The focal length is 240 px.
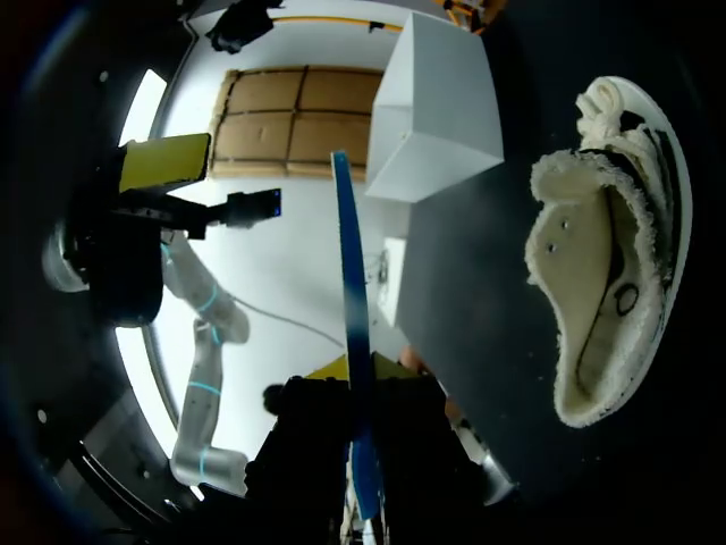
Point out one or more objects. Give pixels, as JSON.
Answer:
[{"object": "insole", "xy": [354, 342]}, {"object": "fleece-lined shoe", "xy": [607, 251]}]

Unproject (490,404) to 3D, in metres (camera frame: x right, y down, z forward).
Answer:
(0.170, 0.181, 0.247)

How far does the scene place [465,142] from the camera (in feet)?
0.837

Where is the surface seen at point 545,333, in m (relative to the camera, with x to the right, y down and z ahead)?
(0.188, 0.067, 0.188)

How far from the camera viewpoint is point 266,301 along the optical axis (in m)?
1.499

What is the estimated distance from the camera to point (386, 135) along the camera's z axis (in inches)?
23.20

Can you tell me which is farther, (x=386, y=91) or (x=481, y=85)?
(x=386, y=91)

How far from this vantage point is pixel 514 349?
0.231 m

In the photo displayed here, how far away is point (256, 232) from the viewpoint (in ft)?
4.663

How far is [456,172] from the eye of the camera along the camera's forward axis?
13.81 inches

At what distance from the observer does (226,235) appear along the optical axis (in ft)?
4.607

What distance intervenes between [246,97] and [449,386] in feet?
5.898

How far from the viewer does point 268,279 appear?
147.8cm

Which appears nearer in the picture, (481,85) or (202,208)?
(202,208)

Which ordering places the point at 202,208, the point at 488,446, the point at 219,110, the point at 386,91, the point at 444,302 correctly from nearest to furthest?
1. the point at 202,208
2. the point at 488,446
3. the point at 444,302
4. the point at 386,91
5. the point at 219,110

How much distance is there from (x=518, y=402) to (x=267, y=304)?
5.052 feet

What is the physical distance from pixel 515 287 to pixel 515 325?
0.147 ft

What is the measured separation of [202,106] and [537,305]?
2145mm
